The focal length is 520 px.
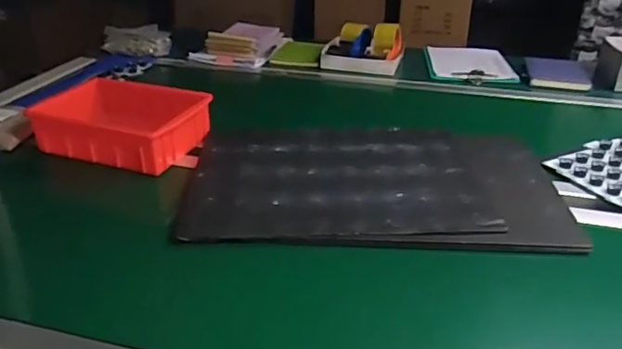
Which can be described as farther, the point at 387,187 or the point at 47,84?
the point at 47,84

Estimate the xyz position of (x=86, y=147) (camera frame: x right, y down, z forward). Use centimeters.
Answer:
(-40.2, -4.9, 93.9)

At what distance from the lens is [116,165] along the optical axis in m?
0.941

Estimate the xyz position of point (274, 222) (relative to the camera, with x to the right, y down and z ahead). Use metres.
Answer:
(-0.055, 0.071, 0.782)

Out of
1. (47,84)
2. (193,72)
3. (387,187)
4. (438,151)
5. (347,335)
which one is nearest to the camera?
(347,335)

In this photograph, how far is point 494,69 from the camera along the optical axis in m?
1.344

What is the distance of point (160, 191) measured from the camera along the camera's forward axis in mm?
948

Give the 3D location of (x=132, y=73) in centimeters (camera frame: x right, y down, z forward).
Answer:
(-46.9, -26.5, 137.7)

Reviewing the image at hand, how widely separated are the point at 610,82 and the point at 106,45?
4.298 feet

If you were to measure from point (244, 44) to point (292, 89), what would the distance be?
18.3cm

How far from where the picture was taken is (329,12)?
2664 mm

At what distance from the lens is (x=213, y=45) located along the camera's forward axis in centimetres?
145.2

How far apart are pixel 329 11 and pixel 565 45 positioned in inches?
44.11

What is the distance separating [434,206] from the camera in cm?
79.6

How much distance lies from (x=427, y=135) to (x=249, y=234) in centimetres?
44.1

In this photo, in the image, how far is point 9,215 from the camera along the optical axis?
120.1cm

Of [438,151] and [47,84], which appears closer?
[438,151]

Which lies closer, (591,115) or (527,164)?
(527,164)

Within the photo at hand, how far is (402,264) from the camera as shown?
2.436 feet

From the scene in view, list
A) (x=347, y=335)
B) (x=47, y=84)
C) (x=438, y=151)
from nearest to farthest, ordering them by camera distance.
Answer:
(x=347, y=335) → (x=438, y=151) → (x=47, y=84)

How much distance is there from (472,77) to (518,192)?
0.557 metres

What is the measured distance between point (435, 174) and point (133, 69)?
0.892 meters

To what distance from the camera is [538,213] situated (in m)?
0.791
